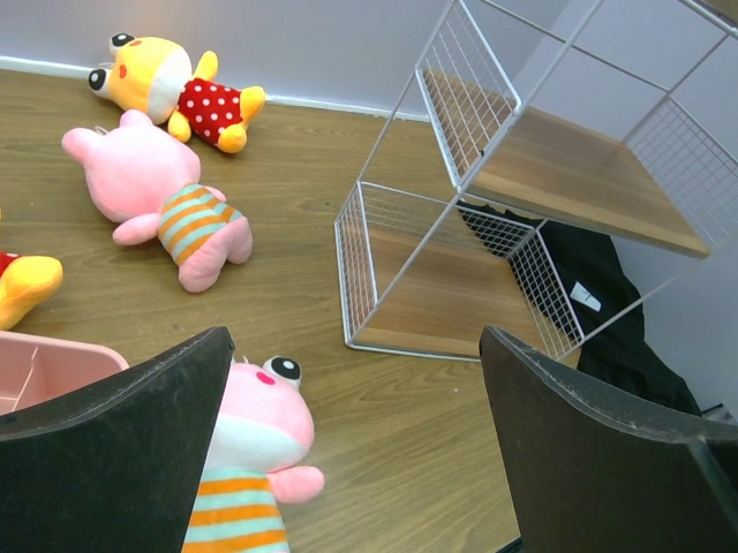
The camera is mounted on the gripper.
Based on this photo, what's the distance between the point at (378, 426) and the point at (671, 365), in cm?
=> around 62.5 cm
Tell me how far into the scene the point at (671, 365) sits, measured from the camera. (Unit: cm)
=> around 80.1 cm
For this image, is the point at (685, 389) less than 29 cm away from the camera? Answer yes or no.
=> no
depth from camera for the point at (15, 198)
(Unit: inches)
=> around 17.9 in
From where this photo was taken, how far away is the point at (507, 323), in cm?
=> around 63.8 cm
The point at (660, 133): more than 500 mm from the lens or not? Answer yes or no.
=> yes
